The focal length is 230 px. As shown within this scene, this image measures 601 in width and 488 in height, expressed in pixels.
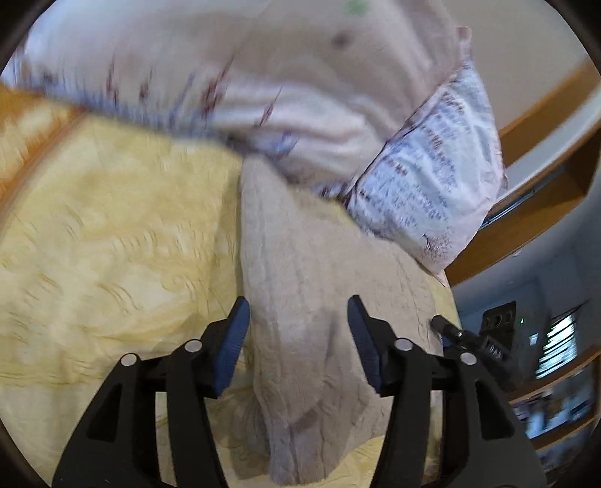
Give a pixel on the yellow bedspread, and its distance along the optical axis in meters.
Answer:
(113, 225), 0.117 meters

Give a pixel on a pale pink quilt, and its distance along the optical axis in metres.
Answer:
(263, 75), 0.164 metres

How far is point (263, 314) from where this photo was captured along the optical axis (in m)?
0.122

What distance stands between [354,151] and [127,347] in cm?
28.8

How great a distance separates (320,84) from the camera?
18.9 cm

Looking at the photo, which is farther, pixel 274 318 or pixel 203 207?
pixel 203 207

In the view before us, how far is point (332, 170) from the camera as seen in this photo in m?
0.264

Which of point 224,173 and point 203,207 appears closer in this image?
point 203,207

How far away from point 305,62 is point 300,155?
101 mm

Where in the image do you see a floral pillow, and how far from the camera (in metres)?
[432,188], 0.316 metres

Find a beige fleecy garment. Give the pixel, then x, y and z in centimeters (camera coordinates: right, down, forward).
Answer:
[301,300], at (0.1, 3.2, 12.9)

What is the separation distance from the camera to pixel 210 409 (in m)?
0.105

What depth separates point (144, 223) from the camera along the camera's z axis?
0.135 metres

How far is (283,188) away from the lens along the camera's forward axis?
0.185 meters

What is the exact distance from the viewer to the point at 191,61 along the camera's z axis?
0.125m

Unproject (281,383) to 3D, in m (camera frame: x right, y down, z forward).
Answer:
(-0.009, 0.069, 0.101)

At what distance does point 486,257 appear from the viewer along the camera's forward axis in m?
1.297

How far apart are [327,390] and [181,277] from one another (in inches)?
4.40

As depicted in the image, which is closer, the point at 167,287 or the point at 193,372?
the point at 193,372

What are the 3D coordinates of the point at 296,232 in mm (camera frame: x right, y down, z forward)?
(-2, -9, 161)

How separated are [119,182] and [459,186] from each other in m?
0.468
